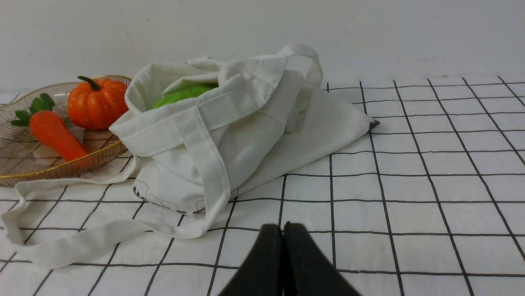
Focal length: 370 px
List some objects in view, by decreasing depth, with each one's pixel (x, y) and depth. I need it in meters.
1. clear gold-rimmed bowl: [22, 158]; 0.479 m
2. orange toy pumpkin: [93, 105]; 0.479 m
3. orange toy carrot: [48, 127]; 0.466 m
4. green toy vegetable: [195, 91]; 0.446 m
5. white canvas tote bag: [200, 134]; 0.333 m

